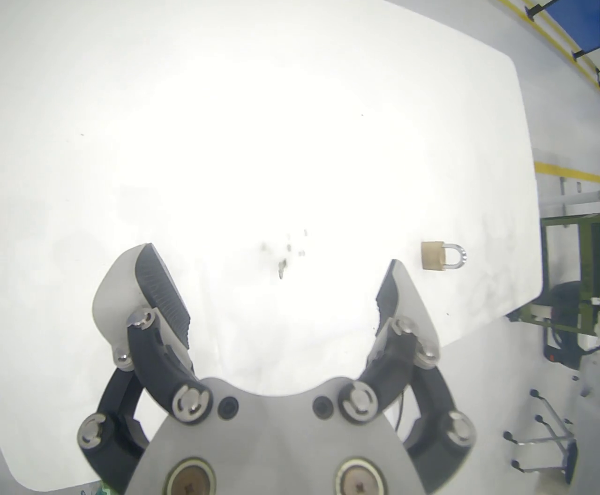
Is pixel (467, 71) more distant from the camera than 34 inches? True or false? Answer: false
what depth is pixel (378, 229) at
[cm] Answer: 32.5
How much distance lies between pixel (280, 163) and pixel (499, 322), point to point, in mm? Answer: 2025
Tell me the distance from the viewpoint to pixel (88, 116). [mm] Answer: 200
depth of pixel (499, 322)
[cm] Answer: 146.8
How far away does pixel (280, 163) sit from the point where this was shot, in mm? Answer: 269
